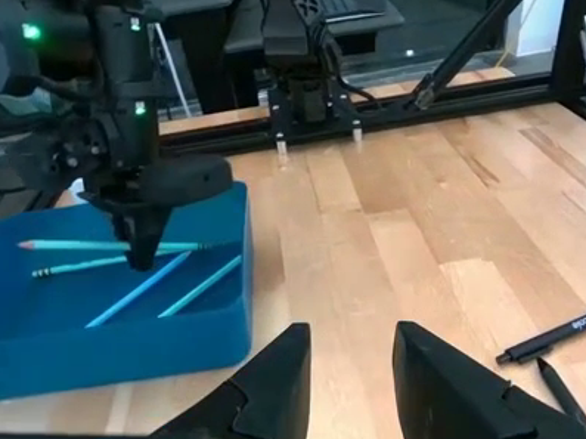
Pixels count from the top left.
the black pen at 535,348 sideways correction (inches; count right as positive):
6.0
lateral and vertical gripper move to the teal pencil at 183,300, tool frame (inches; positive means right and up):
-4.9, -5.0
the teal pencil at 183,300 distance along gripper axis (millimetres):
297
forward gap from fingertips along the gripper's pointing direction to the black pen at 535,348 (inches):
8.1
